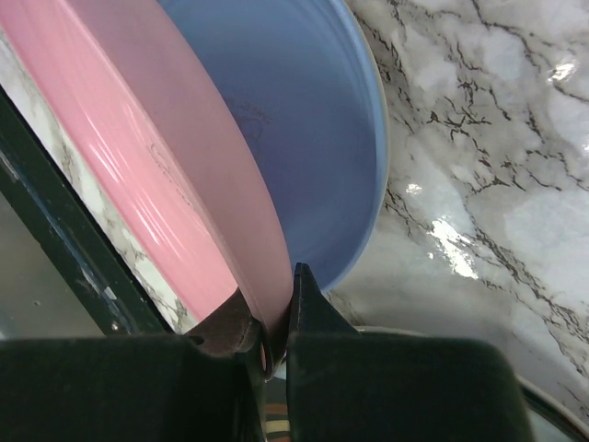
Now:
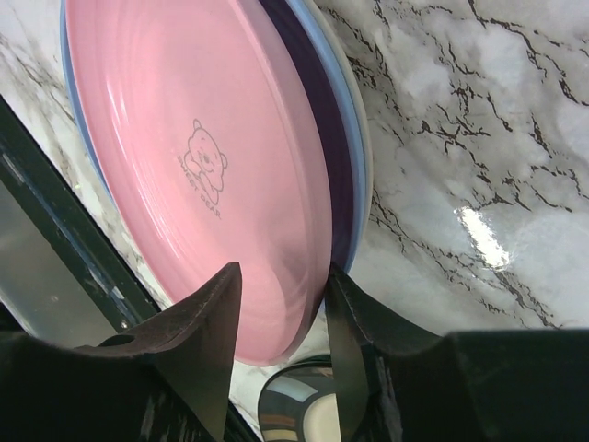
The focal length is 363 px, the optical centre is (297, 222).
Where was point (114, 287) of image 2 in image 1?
[107, 287]
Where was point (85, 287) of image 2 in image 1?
[73, 288]
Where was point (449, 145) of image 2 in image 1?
[455, 133]
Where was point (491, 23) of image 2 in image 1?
[494, 26]
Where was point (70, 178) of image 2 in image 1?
[71, 174]
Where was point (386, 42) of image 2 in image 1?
[401, 42]
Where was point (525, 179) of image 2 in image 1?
[521, 162]
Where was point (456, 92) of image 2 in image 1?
[462, 86]
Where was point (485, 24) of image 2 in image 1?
[489, 27]
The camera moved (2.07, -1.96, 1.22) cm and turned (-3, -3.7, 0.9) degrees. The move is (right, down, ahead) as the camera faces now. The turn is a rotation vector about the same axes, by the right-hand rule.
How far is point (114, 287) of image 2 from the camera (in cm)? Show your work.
Same point in image 1: (107, 287)
Lens distortion: small
Without the rotation = (107, 287) rotated by (3, 3.7, -0.9) degrees = (138, 269)
Disparity in x = 138 − 114 = 24 px
Pixels from centre = 138 − 297 = -159 px
Depth = (focal length × move right − pixels from centre × move ahead) / disparity = (363 × 2.07 − (-159) × 1.22) / 24 = (751.41 − (-193.98)) / 24 = 945.39 / 24 = 39.4 cm
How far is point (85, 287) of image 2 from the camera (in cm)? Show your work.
Same point in image 1: (73, 288)
Lens distortion: small
Without the rotation = (73, 288) rotated by (3, 3.7, -0.9) degrees = (107, 270)
Disparity in x = 107 − 85 = 22 px
Pixels from centre = 107 − 297 = -190 px
Depth = (focal length × move right − pixels from centre × move ahead) / disparity = (363 × 2.07 − (-190) × 1.22) / 22 = (751.41 − (-231.8)) / 22 = 983.21 / 22 = 44.7 cm
